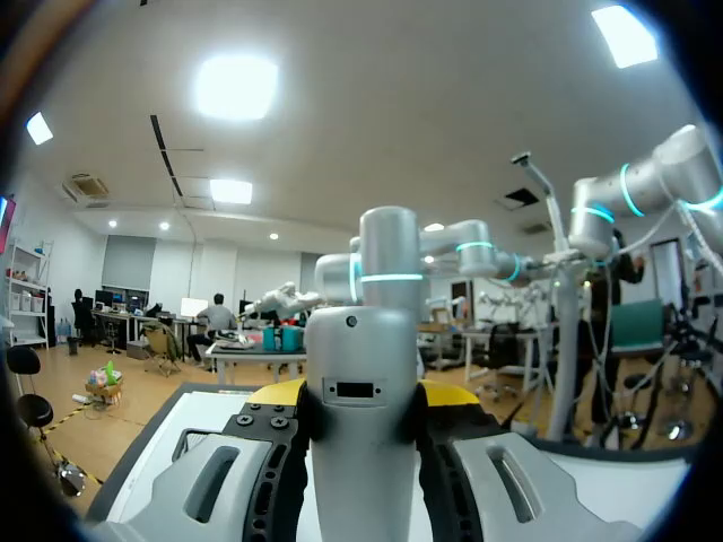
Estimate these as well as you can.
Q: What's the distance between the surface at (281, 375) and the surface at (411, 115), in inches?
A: 150.9 in
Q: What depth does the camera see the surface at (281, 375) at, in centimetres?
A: 343.0 cm
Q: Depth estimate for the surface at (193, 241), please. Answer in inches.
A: 160.9 in
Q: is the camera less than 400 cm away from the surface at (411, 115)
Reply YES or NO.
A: YES
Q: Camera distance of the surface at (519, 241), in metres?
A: 4.446 m
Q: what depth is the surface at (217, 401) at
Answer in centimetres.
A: 46.7 cm
